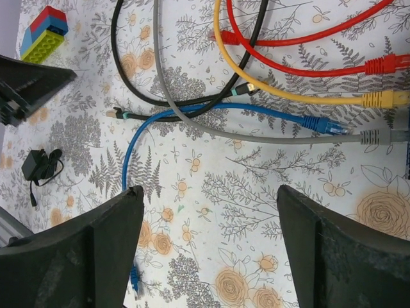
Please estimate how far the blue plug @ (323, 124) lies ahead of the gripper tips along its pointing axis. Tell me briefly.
101 millimeters ahead.

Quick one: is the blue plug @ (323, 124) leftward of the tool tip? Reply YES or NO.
NO.

